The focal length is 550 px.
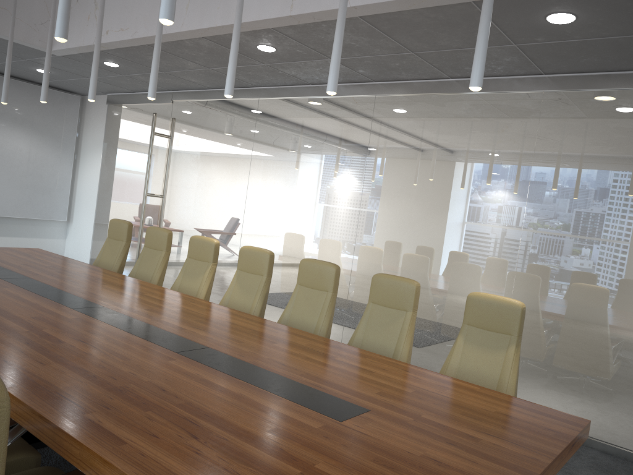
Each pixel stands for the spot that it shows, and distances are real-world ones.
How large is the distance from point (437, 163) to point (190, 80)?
4.04m

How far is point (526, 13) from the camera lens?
4074 mm

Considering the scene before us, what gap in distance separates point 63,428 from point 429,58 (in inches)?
185

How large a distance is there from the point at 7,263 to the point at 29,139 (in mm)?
5463

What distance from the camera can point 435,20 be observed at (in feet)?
14.6

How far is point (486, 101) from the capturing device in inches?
232

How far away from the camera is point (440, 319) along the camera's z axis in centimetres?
610

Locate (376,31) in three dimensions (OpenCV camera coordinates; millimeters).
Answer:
(539, -1839, 4905)

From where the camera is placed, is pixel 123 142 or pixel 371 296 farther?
pixel 123 142

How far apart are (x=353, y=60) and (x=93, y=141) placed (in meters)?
6.74

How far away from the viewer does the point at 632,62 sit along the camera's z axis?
189 inches

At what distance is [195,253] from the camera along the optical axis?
596 cm

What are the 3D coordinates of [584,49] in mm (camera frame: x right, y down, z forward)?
(2265, -1591, 4634)

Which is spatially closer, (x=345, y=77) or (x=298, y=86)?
(x=345, y=77)

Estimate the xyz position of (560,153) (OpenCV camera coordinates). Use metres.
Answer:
(2.41, -0.83, 5.41)

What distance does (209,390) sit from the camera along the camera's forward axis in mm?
2708

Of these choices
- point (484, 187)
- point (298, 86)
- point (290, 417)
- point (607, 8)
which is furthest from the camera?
point (298, 86)

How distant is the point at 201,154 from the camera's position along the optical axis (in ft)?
28.5

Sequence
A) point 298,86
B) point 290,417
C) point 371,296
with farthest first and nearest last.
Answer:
point 298,86
point 371,296
point 290,417

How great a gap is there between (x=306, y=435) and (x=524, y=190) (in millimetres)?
4147

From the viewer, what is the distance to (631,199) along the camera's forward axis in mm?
5014

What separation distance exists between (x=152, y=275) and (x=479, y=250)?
12.0ft
